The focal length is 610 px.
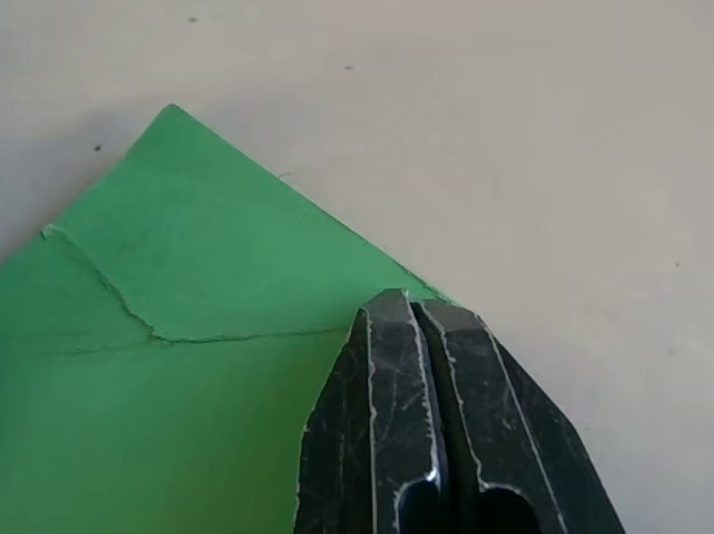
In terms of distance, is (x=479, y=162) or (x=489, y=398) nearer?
(x=489, y=398)

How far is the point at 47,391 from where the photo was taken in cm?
9.7

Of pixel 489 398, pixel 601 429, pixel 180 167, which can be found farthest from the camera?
pixel 180 167

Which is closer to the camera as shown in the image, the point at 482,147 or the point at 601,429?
the point at 601,429

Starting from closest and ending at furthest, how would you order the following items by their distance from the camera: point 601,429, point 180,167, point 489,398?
point 489,398 → point 601,429 → point 180,167

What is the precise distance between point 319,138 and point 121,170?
4.2 cm

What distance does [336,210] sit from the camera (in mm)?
122

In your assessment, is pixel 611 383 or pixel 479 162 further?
pixel 479 162

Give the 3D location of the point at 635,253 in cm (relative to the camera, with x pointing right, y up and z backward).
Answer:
(5.5, 0.3, -11.7)

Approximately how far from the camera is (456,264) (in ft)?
0.376

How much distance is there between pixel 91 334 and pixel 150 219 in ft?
0.087

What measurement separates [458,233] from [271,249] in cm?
3.7

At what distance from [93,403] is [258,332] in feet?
0.091

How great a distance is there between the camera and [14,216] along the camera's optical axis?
0.121m

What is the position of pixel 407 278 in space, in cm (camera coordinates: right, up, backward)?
(0.9, -0.2, -11.3)

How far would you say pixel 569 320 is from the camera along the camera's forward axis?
0.108 metres

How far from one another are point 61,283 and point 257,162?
45mm

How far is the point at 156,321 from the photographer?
0.105 metres

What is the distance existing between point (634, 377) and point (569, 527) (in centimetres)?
5.3

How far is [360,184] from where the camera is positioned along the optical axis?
12.6cm

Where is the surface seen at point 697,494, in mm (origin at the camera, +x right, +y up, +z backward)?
(51, -34, -89)

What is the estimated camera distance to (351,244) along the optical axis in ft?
0.385

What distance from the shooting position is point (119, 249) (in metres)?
0.115
